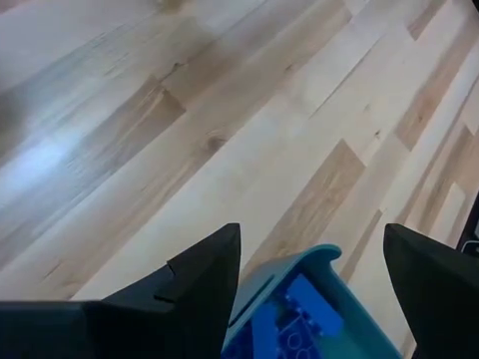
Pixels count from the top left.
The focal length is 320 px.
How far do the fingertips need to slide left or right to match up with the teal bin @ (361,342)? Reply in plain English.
It comes to 6.9 cm to the right.

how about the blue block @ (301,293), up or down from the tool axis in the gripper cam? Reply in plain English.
Down.

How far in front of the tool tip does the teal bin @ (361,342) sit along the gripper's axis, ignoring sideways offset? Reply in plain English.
The teal bin @ (361,342) is 14.3 cm ahead.

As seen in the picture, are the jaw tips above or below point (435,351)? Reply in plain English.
The jaw tips appear above point (435,351) in the picture.

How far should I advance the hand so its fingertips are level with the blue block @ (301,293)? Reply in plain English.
12.5 cm ahead.

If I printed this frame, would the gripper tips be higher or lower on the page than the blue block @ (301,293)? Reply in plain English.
In the frame, the gripper tips appear higher than the blue block @ (301,293).

